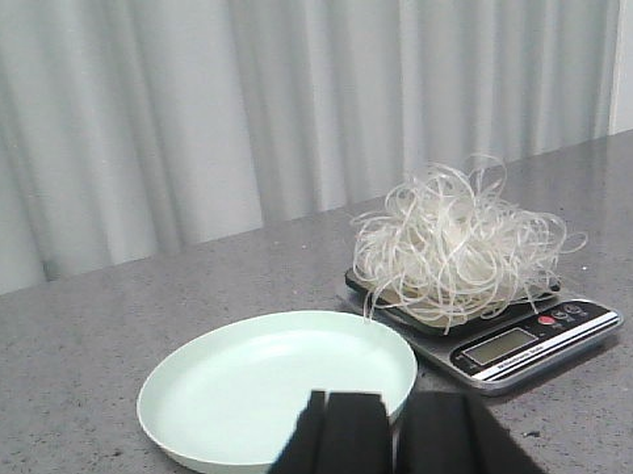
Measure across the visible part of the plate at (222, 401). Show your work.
True size ≈ 17.7 cm
Opposite edges: (153, 441), (395, 333)
Size in pixels = sqrt((395 - 153)^2 + (441 - 333)^2) = 265 px
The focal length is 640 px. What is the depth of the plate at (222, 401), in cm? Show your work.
Depth = focal length * true size / size in pixels = 640 * 17.7 / 265 = 42.7 cm
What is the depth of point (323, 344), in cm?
50.1
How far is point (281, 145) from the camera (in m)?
0.824
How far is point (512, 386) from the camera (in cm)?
42.3
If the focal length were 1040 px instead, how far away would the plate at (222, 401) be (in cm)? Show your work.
Depth = focal length * true size / size in pixels = 1040 * 17.7 / 265 = 69.5 cm
